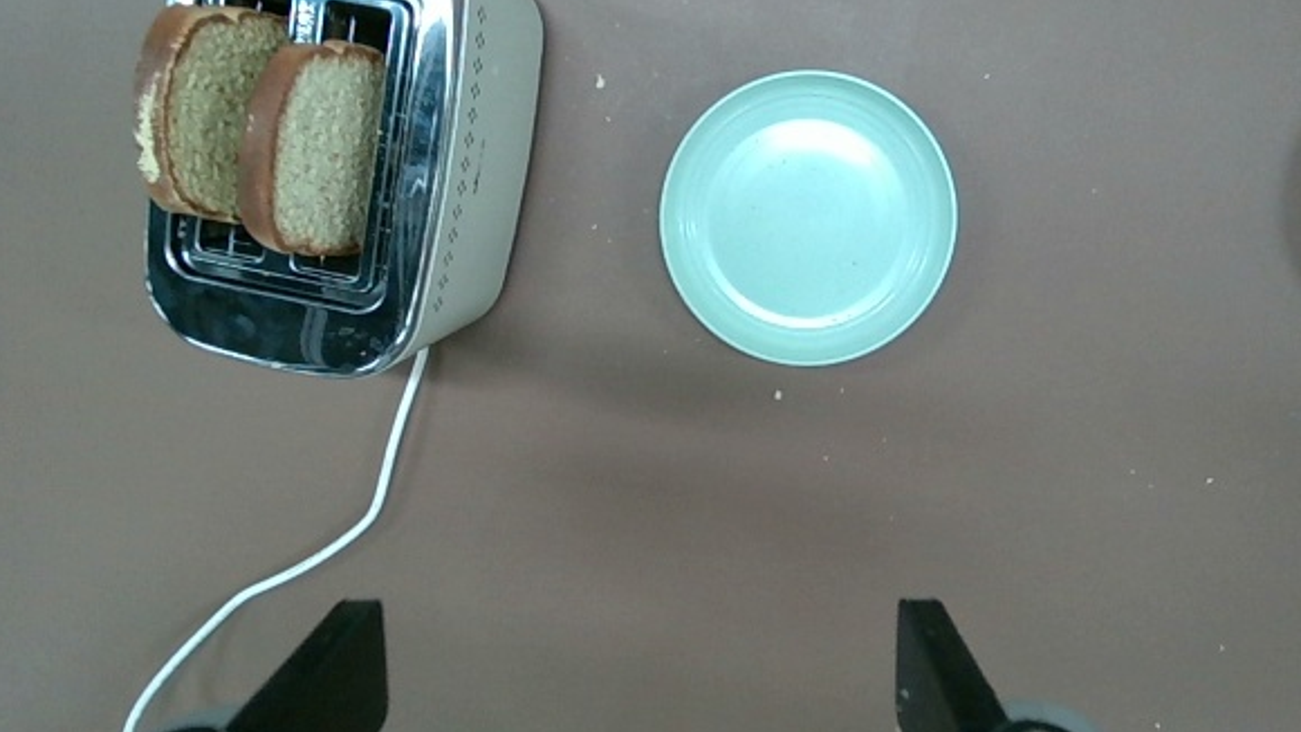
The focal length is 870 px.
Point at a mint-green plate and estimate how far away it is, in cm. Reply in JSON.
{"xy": [810, 216], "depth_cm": 60.1}
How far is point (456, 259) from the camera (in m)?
0.49
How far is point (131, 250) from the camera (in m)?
0.64
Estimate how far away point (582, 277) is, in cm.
62.5
